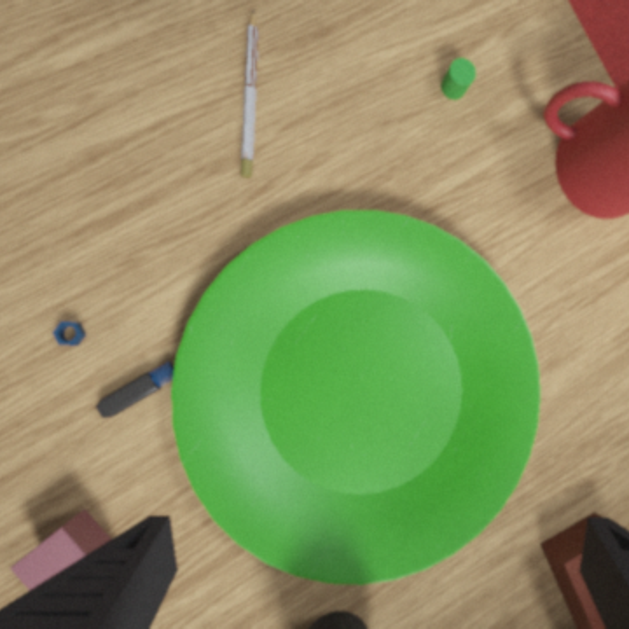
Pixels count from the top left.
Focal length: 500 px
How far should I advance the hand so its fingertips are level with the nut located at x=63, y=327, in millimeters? 247
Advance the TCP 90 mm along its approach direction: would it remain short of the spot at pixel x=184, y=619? Yes
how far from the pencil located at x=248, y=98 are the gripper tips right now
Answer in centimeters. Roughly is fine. 36
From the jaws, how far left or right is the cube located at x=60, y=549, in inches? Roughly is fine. left: 8
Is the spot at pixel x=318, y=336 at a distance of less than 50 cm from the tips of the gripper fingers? Yes
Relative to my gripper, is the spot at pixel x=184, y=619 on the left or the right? left
